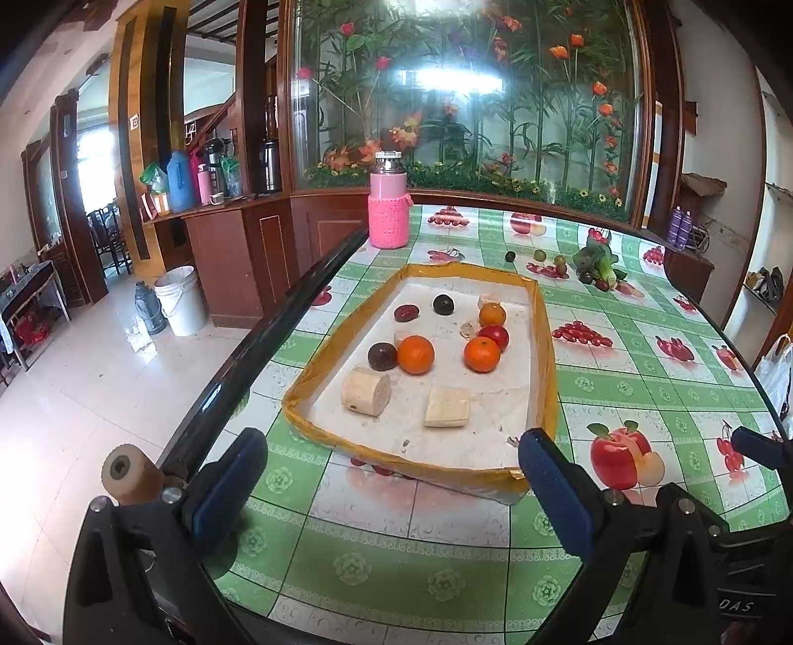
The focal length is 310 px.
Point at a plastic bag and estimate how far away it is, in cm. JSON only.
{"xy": [155, 184], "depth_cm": 118.6}
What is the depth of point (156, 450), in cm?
96.8
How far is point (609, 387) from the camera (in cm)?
26.6
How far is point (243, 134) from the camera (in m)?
1.133
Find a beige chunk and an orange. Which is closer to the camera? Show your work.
Beige chunk: at (367, 388), depth ≈ 22.9 cm
Orange: at (414, 352), depth ≈ 27.3 cm
Depths: 22.9 < 27.3
Answer: beige chunk
